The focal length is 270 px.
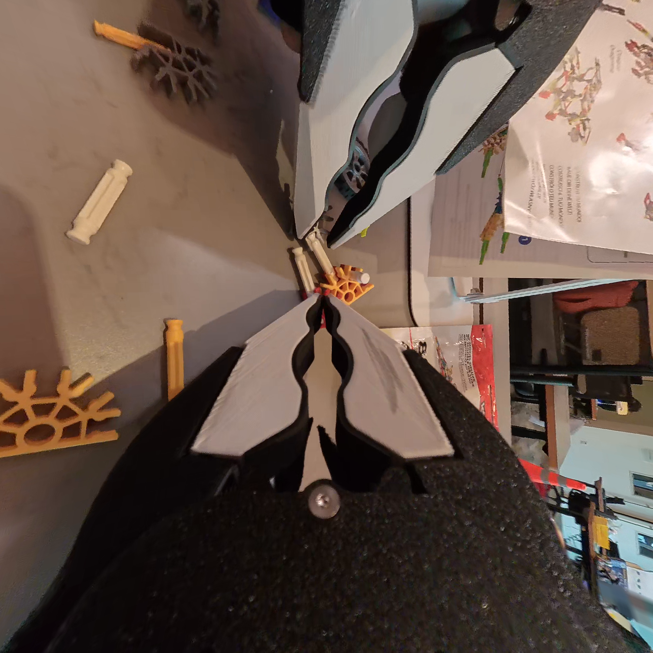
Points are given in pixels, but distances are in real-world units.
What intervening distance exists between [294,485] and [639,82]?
0.850 ft

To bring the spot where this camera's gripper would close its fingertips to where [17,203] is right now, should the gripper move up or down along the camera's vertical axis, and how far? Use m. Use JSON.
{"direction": "up", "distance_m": 0.023}

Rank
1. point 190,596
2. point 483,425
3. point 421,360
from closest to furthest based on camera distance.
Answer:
point 190,596
point 483,425
point 421,360

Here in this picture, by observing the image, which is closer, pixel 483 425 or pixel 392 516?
pixel 392 516

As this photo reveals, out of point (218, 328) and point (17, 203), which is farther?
point (218, 328)

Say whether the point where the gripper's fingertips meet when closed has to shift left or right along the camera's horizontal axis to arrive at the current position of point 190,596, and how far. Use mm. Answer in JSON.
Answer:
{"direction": "left", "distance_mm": 21}

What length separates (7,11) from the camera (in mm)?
84

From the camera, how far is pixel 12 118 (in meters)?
0.084

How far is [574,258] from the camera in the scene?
0.531 feet

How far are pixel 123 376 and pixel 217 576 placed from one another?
0.277 ft

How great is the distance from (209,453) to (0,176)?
0.340ft

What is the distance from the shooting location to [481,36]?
9.6 centimetres

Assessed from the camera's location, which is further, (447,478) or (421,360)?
(421,360)

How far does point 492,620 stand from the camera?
39mm

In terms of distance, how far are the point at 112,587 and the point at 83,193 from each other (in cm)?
11.4

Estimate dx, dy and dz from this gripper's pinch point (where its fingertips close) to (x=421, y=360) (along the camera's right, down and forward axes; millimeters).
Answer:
(31, 26, -61)

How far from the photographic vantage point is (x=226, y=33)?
13.5cm

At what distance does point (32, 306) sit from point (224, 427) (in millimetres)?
75

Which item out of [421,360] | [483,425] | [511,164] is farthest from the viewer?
[511,164]

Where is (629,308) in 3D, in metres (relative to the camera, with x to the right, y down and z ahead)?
(1.461, -0.085, 1.323)

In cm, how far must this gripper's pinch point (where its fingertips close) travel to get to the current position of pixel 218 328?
5.9

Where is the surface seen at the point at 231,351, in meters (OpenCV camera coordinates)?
(-0.033, 0.009, 0.095)

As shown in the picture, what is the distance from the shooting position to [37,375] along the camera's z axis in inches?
3.36

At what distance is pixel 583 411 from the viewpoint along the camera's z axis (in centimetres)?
296.7

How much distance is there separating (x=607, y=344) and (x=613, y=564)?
10.597ft

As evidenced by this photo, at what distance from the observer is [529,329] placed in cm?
119.7

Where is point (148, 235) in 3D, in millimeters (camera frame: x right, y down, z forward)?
(-70, -36, 108)
